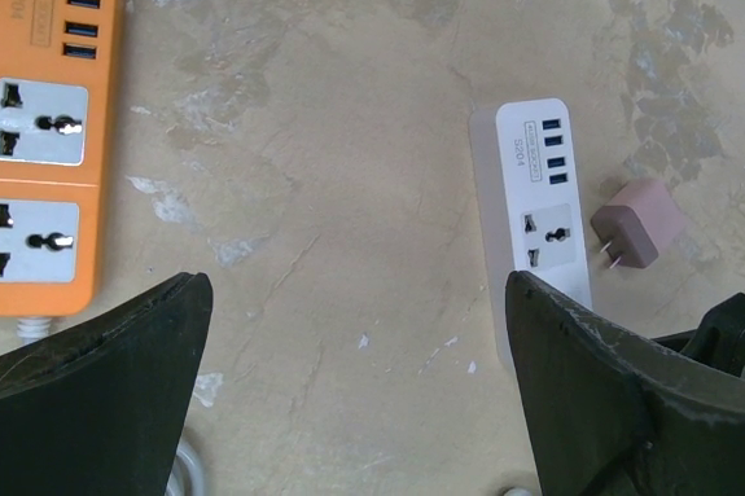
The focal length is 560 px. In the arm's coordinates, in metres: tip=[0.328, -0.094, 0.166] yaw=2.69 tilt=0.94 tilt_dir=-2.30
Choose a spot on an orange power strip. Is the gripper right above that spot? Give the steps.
Orange power strip: at (55, 0)
Spot straight below the gripper: (266, 252)
Offset right in the image ~ -0.095 m
Offset up in the image ~ 0.108 m
Image right, in the arm's axes = (cos(yaw), sin(yaw)) = (cos(2.69), sin(2.69)) = (-0.900, 0.436)
Image up, in the arm's axes = (-sin(yaw), cos(yaw)) = (-0.436, -0.900)
Move = offset right * image right + offset up * image up = -0.095 * (-0.900, 0.436) + 0.108 * (-0.436, -0.900) = (0.038, -0.139) m
Target = tip + move = (0.328, -0.094) + (0.038, -0.139) = (0.366, -0.233) m
Distance to move = sqrt(0.038**2 + (-0.139)**2) = 0.144 m
Lined up (within 0.02 m)? 0.144 >= 0.02, so no
